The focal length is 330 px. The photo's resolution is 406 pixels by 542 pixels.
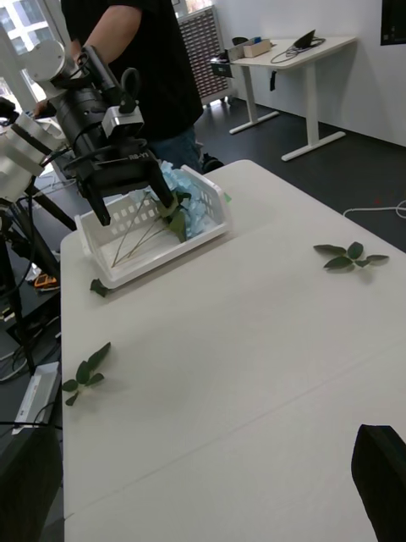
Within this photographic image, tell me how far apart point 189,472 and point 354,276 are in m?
0.460

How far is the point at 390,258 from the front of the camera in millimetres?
660

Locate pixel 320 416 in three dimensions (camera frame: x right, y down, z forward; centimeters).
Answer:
(17.5, 20.6, 47.3)

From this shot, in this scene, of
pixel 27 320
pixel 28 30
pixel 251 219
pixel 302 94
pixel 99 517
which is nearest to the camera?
pixel 99 517

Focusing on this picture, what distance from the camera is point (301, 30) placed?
2676 mm

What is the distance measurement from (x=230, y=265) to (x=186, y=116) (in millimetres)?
766

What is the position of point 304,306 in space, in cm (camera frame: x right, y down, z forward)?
(20.0, 6.4, 63.1)

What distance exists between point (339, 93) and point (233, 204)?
231.5cm

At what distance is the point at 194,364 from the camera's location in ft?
1.969

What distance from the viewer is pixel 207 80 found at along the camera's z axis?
4.152m

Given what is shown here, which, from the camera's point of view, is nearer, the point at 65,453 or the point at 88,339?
the point at 65,453

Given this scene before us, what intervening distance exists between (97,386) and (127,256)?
40.1cm

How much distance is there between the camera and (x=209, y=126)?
3.897 meters

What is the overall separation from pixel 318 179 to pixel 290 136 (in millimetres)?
897

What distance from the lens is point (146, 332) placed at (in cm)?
69.3

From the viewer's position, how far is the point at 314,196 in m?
2.239

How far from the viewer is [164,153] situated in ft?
4.397

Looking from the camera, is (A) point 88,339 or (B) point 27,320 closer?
(A) point 88,339

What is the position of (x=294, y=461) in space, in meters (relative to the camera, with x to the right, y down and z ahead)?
(0.128, 0.252, 0.439)

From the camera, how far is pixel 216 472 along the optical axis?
455 millimetres

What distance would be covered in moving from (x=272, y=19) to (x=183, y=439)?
3530mm

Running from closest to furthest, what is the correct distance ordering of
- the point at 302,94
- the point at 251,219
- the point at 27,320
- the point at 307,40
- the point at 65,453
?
the point at 65,453, the point at 251,219, the point at 27,320, the point at 307,40, the point at 302,94
